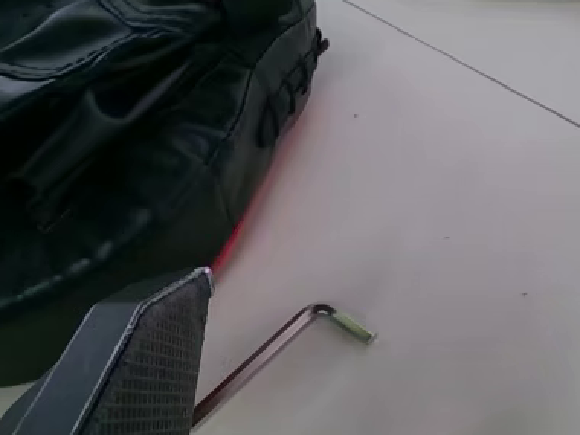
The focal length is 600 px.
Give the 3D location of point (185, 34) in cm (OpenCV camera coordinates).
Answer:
(-3.7, -6.6, 22.7)

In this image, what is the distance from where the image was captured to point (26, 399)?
0.065 metres

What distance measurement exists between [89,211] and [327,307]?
8.7 cm

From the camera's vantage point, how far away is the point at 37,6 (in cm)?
23.4

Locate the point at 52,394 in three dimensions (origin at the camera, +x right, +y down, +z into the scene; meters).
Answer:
(-0.025, 0.019, 0.064)

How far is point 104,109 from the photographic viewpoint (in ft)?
0.672

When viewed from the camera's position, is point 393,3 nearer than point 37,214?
No

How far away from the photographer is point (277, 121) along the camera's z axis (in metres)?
0.273

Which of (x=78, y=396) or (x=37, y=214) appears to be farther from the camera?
(x=37, y=214)

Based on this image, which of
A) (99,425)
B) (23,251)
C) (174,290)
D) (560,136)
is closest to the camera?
(99,425)

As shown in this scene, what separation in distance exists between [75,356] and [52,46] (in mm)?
169

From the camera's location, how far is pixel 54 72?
19.9 cm

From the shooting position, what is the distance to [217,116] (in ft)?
0.760

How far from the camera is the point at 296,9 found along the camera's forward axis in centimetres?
27.2

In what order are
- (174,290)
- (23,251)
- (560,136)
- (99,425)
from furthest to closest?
(560,136)
(23,251)
(174,290)
(99,425)

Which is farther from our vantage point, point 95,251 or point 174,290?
point 95,251

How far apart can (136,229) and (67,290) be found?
28mm

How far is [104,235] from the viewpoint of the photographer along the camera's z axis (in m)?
0.196

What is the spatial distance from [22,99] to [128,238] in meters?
0.051

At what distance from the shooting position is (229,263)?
242 mm

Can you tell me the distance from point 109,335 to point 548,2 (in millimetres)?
385

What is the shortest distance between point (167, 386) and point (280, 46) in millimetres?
206

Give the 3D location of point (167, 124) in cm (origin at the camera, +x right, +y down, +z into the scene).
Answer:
(-4.3, -3.3, 22.3)
